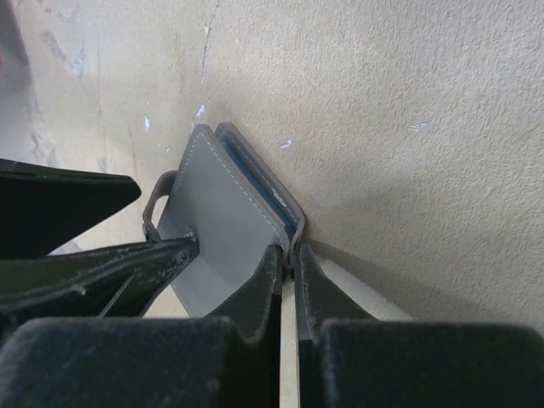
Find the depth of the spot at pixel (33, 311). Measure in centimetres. around 12.0 centimetres
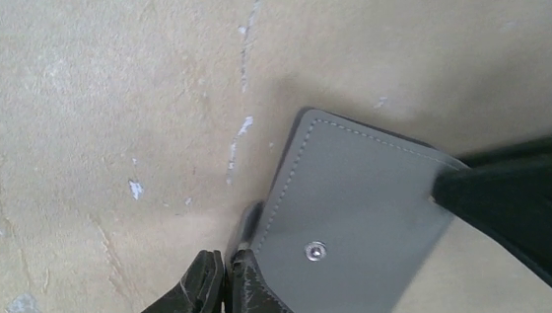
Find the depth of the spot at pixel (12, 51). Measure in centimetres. around 15.6 centimetres
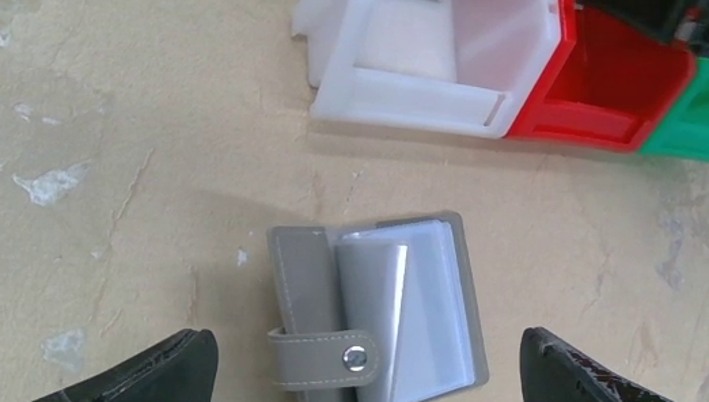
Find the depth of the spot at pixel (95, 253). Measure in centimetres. around 26.0 centimetres
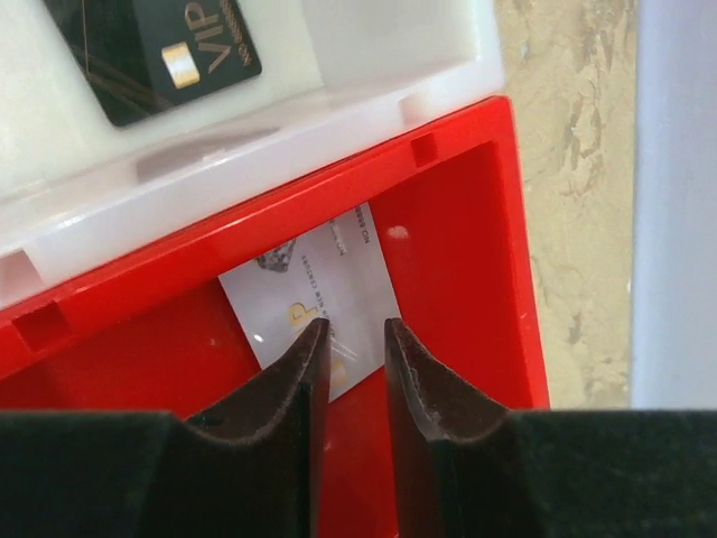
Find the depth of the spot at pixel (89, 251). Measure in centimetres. around 8.5 centimetres
